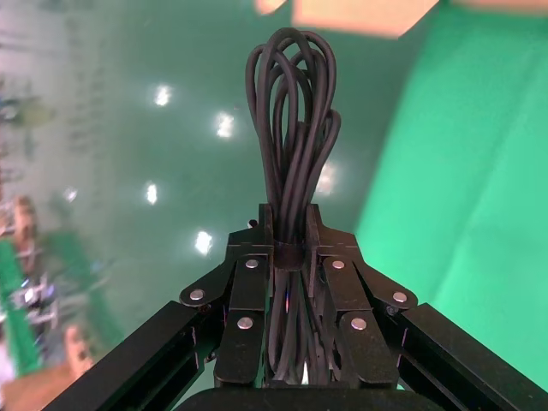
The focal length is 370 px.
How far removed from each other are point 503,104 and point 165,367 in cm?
35.7

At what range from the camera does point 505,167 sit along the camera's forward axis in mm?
336

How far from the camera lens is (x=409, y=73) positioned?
0.386 meters

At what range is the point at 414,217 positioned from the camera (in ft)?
1.324

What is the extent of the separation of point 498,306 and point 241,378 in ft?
1.175

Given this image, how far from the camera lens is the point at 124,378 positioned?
0.079m

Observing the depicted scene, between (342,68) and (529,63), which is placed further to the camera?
(342,68)

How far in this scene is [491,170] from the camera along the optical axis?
0.345m

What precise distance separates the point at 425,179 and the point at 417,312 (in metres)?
0.316

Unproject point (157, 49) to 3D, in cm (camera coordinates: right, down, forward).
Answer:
(-24.1, -32.1, 76.3)

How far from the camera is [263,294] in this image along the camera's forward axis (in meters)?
0.107

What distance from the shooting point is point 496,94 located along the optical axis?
334mm

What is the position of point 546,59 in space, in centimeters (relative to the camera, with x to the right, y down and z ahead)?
(22.3, -11.9, 30.6)

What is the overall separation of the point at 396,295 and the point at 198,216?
2.116 feet

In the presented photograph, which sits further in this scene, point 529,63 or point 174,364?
point 529,63

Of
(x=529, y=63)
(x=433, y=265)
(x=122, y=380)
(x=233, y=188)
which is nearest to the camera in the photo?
(x=122, y=380)

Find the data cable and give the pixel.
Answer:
(290,111)

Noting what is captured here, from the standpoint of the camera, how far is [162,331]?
0.094 m
